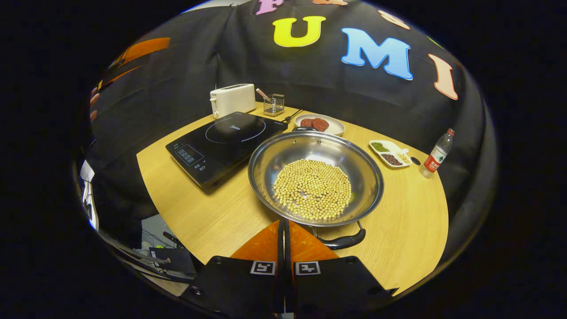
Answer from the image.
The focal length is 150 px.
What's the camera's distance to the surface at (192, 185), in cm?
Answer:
Approximately 28.7 cm.
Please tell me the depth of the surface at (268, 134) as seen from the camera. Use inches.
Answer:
The camera is 15.6 in from the surface at (268, 134).
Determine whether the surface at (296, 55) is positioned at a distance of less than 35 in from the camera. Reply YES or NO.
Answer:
YES
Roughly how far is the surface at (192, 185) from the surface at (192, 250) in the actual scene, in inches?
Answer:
My estimate is 6.9 in.
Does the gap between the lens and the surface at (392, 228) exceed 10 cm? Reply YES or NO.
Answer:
YES
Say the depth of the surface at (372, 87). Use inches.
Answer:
Roughly 19.3 in.
